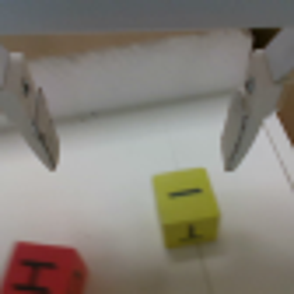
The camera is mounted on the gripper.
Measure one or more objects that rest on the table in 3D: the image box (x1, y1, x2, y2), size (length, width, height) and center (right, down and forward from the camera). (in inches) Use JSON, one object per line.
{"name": "yellow cube", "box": [154, 168, 220, 248], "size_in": [1.4, 1.4, 1.4], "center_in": [0.9, 1.6, 9.2]}

